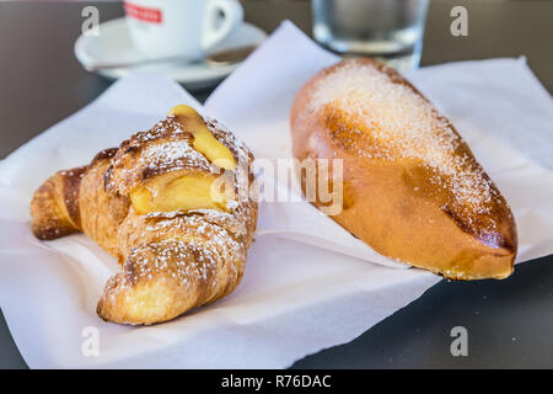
camera-to-baked pastry near (x=403, y=172) distance:
470 mm
width of the baked pastry near (x=403, y=172) in scene:
66 mm
length estimate for the white saucer near (x=178, y=72):
118 mm
real distance the white saucer near (x=178, y=72) to the baked pastry near (x=403, y=172):
227 mm
